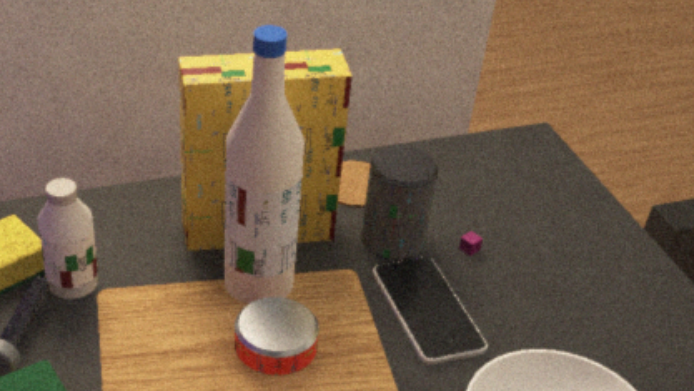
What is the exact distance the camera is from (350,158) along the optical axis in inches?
50.27

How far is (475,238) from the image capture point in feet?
3.745

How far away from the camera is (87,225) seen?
3.238ft

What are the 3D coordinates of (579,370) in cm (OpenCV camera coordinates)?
(22.4, 17.0, 96.8)

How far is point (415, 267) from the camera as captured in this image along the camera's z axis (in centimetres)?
110.7

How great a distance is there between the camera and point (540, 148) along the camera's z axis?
133.1cm

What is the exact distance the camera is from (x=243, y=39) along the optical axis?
138.2 cm

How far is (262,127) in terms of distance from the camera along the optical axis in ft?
3.035

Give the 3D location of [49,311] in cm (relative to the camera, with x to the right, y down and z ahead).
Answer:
(-31.4, 12.2, 100.7)

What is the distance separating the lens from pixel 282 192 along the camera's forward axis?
96.1cm

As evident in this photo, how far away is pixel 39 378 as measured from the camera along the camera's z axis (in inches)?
35.32
